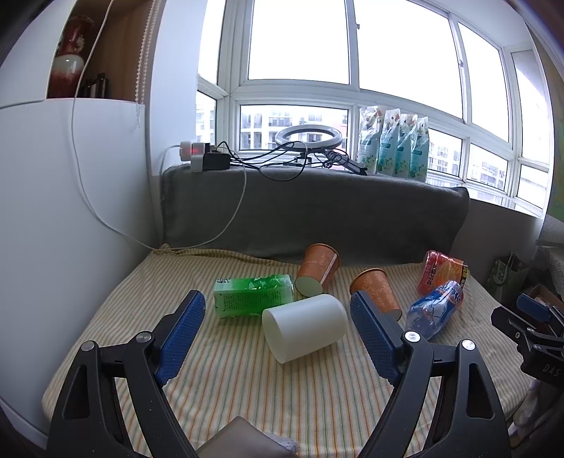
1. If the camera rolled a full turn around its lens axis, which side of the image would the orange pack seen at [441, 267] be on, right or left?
right
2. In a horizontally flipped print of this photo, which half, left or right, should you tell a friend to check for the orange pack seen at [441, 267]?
left
